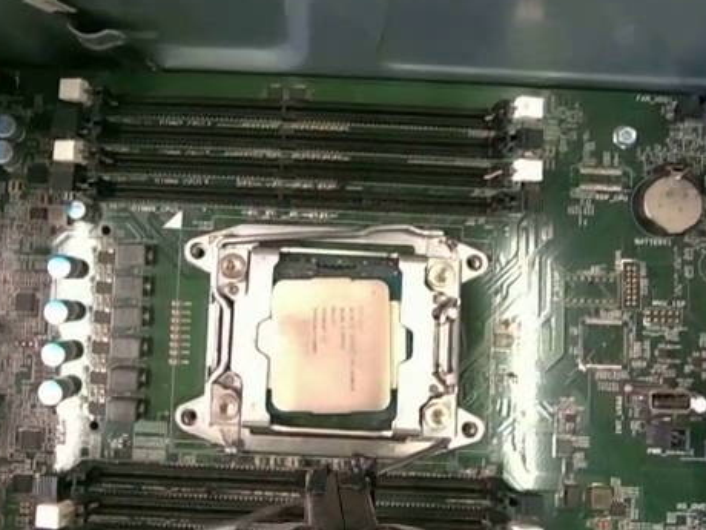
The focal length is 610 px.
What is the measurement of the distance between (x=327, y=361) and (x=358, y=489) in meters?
0.061

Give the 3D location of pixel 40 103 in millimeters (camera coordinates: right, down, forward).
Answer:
(-110, -57, 205)

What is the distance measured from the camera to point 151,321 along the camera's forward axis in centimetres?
20.3

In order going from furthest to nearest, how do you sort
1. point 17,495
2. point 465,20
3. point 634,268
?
1. point 634,268
2. point 17,495
3. point 465,20

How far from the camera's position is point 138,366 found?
0.655 ft

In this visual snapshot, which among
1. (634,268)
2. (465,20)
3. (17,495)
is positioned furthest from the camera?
(634,268)

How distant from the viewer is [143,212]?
0.205m

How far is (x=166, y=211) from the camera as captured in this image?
206mm

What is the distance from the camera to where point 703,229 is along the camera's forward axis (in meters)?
0.222

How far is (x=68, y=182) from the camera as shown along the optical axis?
0.610ft

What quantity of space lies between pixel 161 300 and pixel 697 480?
19.3cm

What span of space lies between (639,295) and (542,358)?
0.133 ft

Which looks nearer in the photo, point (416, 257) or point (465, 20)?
point (465, 20)

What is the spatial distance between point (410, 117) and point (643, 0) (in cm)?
7.6

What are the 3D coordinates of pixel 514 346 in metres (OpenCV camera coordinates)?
(0.055, 0.028, 0.214)

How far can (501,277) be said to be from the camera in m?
0.215

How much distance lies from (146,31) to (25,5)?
3.6 cm

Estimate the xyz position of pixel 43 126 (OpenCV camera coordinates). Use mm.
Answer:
(-109, -49, 204)

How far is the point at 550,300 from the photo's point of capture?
0.216 m

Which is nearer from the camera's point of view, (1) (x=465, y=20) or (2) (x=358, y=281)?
(1) (x=465, y=20)

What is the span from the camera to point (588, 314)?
21.7cm
